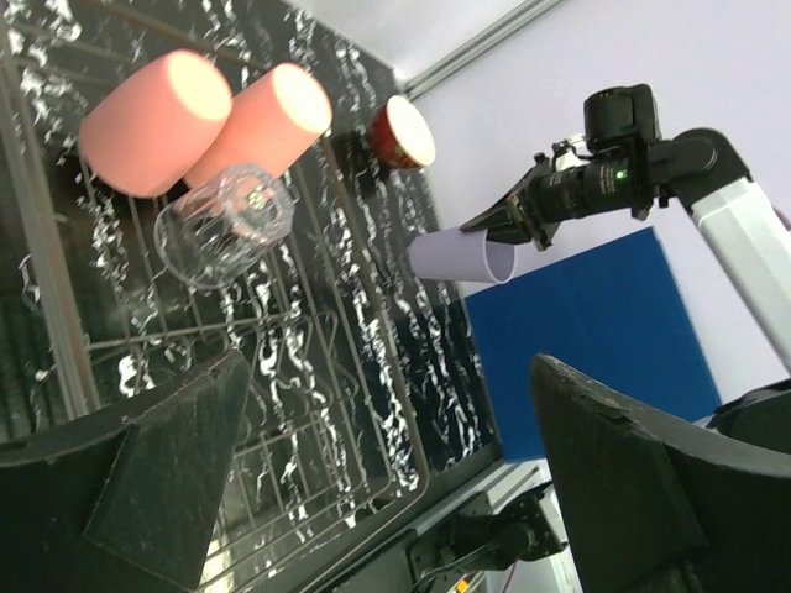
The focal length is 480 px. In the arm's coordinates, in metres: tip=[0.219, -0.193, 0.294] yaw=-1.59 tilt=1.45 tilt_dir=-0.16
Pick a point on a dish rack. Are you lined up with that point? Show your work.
Dish rack: at (330, 454)
Where the gripper would land if lowered straight down: (51, 469)
Offset right in the picture ≈ 0.245 m
Offset up in the picture ≈ 0.053 m
Picture right, in the arm's axes = (cos(yaw), sin(yaw)) = (cos(-1.59), sin(-1.59)) = (-0.019, -1.000)
Picture up, in the arm's axes = (-sin(yaw), cos(yaw)) = (1.000, -0.019)
Move = offset right × picture right + offset up × picture up = 0.245 × (-0.019, -1.000) + 0.053 × (1.000, -0.019) = (0.048, -0.246) m
New position = tip + move = (0.219, -0.193) + (0.048, -0.246) = (0.267, -0.439) m
Length of the move = √(0.048² + (-0.246)²) = 0.251 m
Lined up (within 0.02 m)? 0.251 ≥ 0.02, so no
